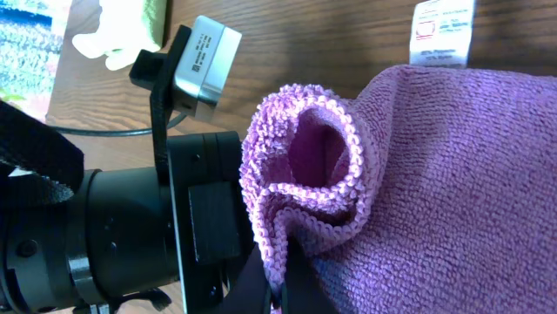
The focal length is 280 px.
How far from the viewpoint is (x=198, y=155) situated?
0.108m

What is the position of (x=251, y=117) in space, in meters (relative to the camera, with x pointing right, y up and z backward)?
(-0.021, 0.033, -0.241)

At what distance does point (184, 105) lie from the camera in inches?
5.40

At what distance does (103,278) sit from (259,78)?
0.182m

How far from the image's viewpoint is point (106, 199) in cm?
11.6

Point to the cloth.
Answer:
(452, 174)

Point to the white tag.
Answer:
(442,31)

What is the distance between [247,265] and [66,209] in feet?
0.281

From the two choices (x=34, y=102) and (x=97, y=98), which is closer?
(x=97, y=98)

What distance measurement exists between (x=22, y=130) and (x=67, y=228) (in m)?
0.041

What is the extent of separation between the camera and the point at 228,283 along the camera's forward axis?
0.339ft

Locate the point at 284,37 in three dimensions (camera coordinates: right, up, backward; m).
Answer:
(0.007, 0.096, -0.231)

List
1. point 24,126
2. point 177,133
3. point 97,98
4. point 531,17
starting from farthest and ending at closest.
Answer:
point 97,98, point 177,133, point 531,17, point 24,126

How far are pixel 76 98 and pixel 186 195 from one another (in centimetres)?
57.9

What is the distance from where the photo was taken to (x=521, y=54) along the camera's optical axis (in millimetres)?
135

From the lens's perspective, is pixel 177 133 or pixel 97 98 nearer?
pixel 177 133

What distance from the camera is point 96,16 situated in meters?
0.535

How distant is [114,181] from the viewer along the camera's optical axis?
124mm

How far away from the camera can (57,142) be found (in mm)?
101
